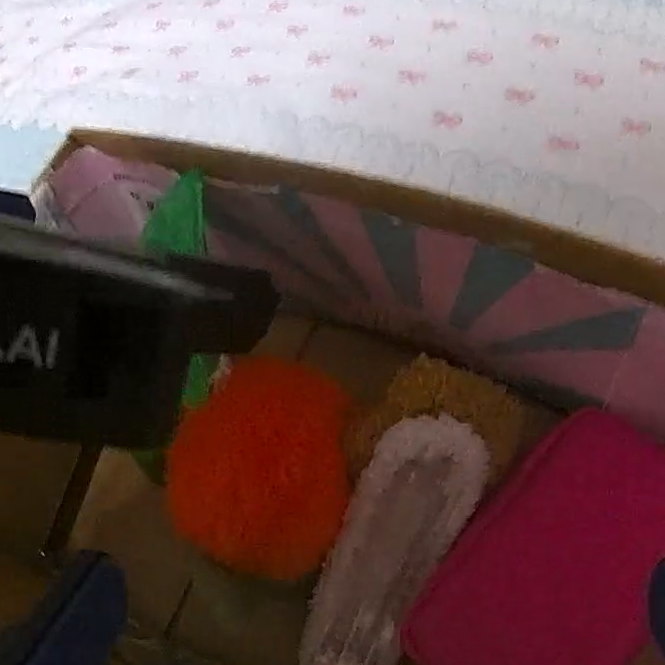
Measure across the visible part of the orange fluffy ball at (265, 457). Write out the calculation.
Real size ≈ 7.2 cm
Edges: (224, 565), (302, 362)
Size in pixels = sqrt((302 - 224)^2 + (565 - 362)^2) = 217 px
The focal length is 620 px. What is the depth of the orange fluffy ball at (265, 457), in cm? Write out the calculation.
Distance = focal length * real size / size in pixels = 620 * 7.2 / 217 = 20.6 cm
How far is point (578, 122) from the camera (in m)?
0.268
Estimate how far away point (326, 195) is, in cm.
17.1
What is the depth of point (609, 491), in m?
0.169
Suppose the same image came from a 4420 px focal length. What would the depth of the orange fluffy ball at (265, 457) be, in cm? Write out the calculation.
Distance = focal length * real size / size in pixels = 4420 * 7.2 / 217 = 146.7 cm
